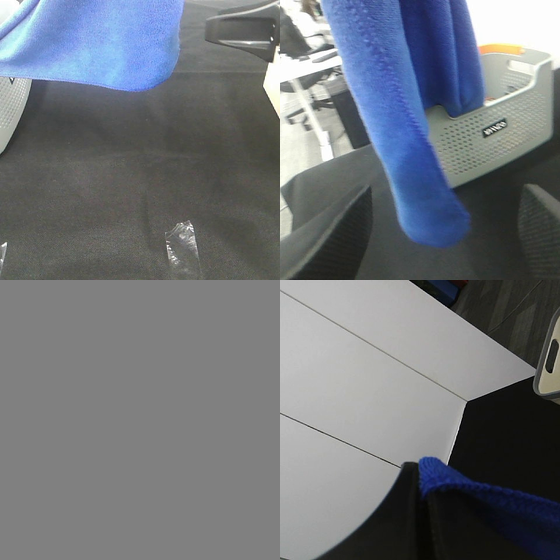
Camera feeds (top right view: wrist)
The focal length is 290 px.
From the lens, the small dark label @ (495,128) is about 494 millimeters away.
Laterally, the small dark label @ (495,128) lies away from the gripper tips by 92 millimeters to the right.
